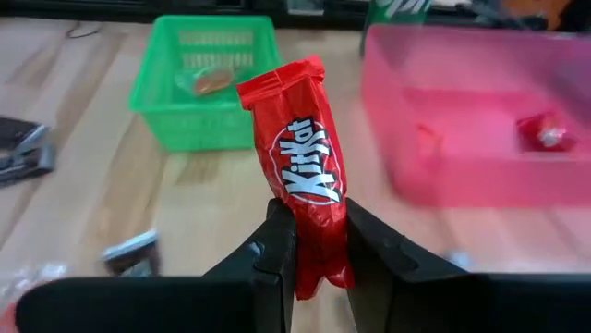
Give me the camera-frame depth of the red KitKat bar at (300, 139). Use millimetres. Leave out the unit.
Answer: 94
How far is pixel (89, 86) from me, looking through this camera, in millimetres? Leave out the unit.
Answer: 305
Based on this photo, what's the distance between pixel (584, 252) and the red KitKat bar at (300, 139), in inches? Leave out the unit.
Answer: 10.2
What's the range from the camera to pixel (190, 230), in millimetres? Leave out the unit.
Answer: 206
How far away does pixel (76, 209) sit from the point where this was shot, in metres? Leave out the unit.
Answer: 0.210
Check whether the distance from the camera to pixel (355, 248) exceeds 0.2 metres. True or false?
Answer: False
